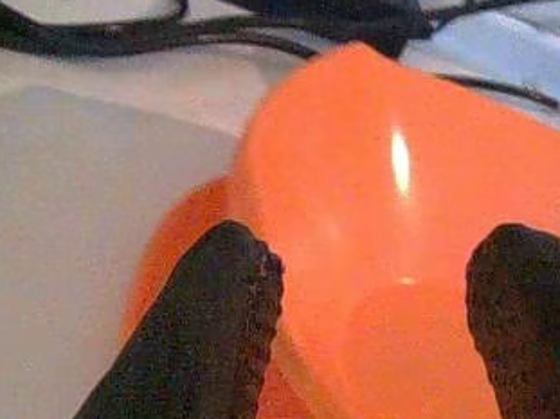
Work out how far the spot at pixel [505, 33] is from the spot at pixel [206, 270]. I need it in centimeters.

approximately 38.5 cm

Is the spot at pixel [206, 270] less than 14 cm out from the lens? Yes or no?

yes

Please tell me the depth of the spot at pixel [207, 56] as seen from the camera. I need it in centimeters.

approximately 32.8 cm

